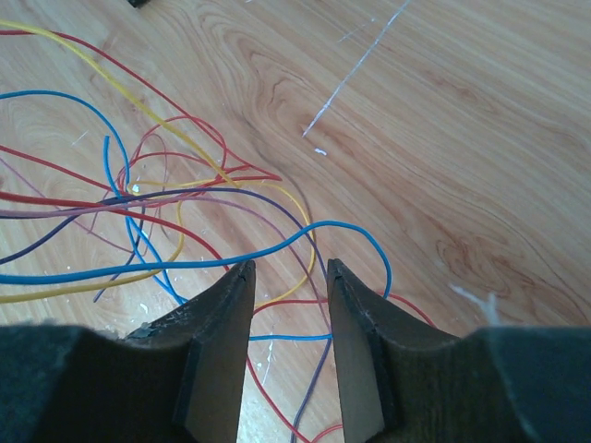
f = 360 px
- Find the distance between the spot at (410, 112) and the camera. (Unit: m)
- 0.239 m
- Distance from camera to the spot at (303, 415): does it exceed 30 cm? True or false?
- false
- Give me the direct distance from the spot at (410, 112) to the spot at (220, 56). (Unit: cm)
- 17.0 cm
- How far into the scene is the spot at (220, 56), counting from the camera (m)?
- 0.306 m
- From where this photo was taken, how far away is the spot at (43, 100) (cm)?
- 36.9 cm
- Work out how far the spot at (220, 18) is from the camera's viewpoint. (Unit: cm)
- 31.7 cm
